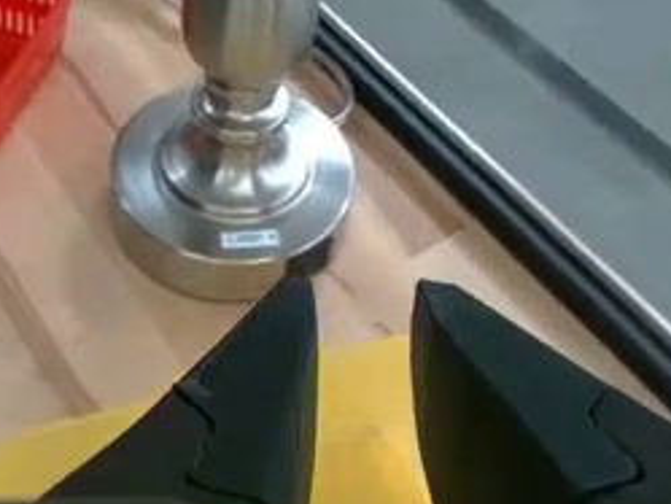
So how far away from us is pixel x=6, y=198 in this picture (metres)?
~0.459 m
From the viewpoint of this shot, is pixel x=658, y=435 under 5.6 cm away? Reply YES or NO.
NO
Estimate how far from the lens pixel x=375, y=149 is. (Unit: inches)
~20.6 in
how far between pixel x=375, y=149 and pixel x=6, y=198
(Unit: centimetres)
~21.1 cm
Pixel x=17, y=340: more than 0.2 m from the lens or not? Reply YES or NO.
YES
